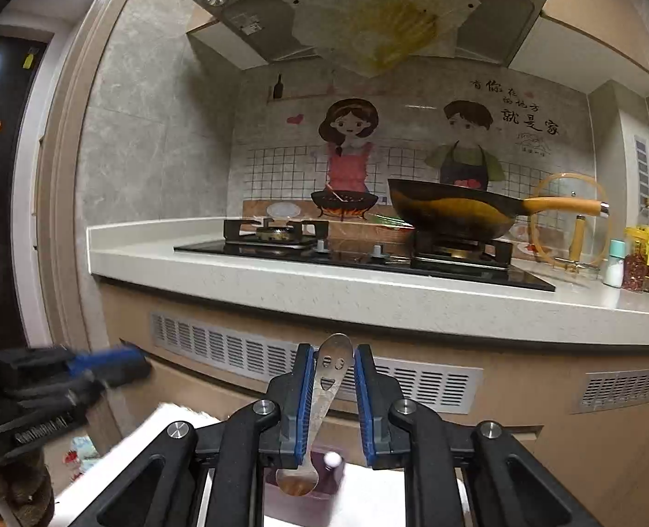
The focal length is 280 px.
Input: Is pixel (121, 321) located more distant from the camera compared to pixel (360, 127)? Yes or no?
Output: no
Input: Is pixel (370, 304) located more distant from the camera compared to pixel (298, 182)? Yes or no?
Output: no
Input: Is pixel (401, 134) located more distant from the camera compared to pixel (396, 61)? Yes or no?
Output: yes
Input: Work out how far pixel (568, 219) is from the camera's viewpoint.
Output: Pixel (568, 219) sits about 67.6 centimeters away.
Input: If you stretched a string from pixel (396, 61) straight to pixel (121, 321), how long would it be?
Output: Straight line: 99.5 centimeters.
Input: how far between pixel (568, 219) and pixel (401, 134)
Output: It's about 63.1 centimeters.
